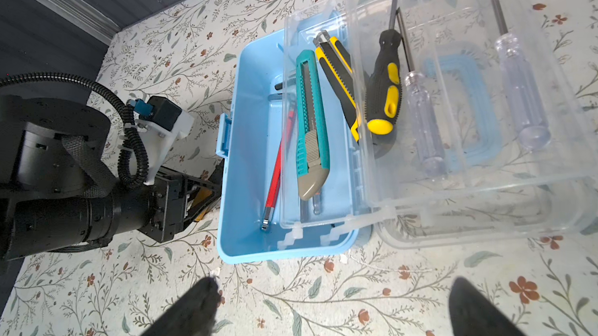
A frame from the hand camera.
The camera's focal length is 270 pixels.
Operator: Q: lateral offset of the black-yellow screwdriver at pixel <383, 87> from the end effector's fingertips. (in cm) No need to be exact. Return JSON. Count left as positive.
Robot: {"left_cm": -4}
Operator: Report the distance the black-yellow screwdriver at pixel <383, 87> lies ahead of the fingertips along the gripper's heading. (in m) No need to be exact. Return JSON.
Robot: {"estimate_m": 0.13}
